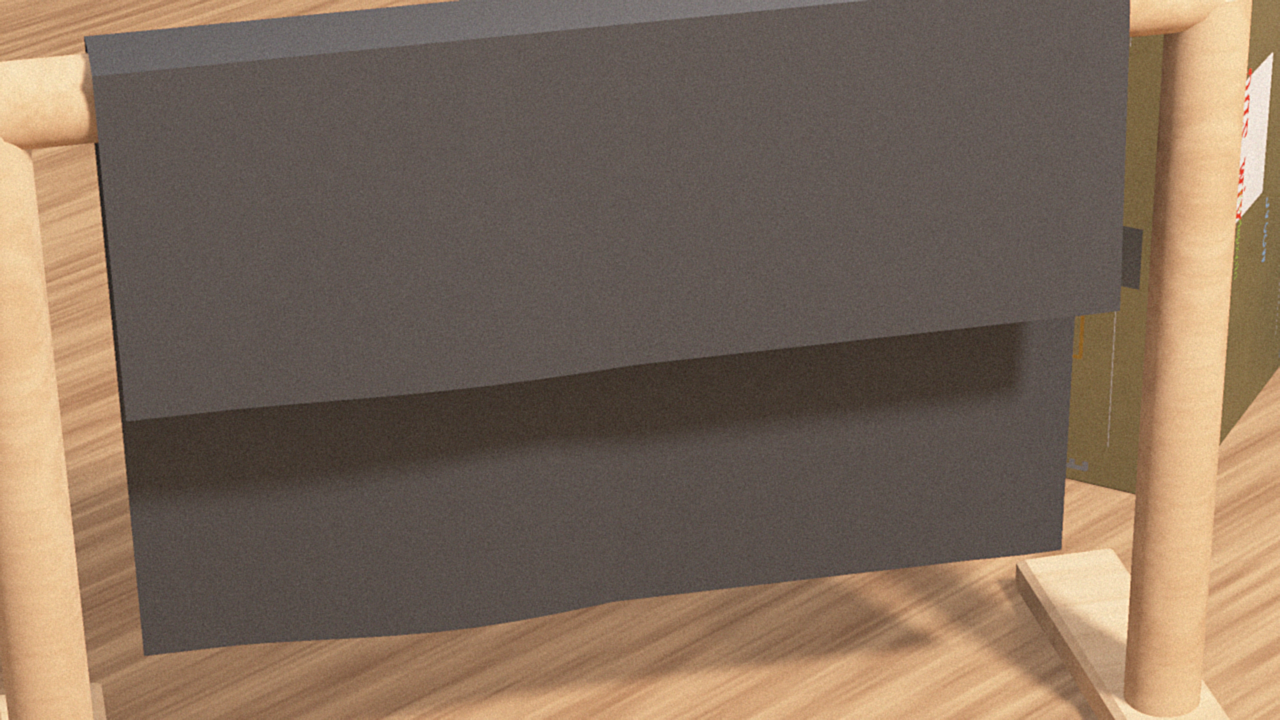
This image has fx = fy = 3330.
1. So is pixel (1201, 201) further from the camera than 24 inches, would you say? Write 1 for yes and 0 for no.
1
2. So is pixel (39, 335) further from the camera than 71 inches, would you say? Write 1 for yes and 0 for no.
0
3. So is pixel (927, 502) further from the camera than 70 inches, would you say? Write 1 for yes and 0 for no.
0
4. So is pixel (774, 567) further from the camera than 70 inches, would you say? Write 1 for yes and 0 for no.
0
